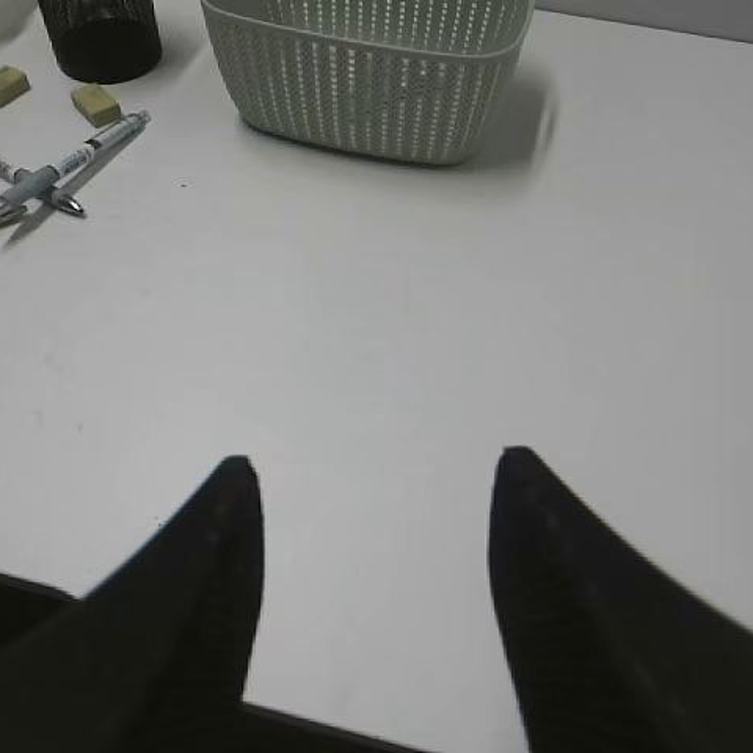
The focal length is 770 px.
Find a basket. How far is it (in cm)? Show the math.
Location: (371, 80)
Edges: (225, 83), (507, 83)
Size in the image = 507 − 225 = 282 px
True size ≈ 18.7 cm
Depth = focal length × true size / size in the image = 770 × 18.7 / 282 = 51.1 cm
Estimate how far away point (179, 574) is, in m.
0.083
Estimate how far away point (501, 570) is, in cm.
11.3
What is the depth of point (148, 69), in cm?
58.7
